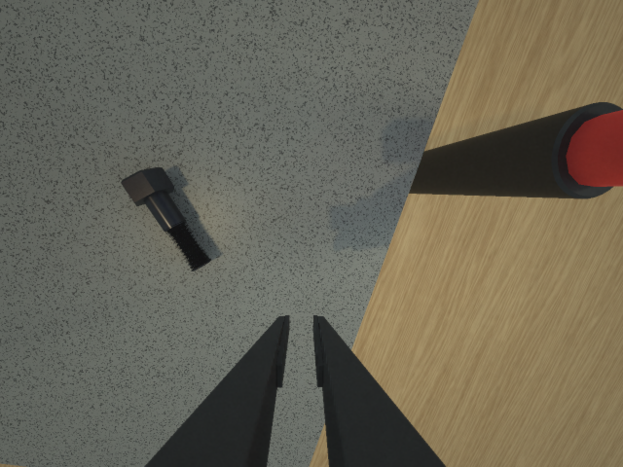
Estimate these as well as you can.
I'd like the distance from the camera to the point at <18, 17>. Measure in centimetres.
Around 18.2 cm.
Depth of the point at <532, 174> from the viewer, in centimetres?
Around 24.8 cm.
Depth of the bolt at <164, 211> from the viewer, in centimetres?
Around 19.4 cm.
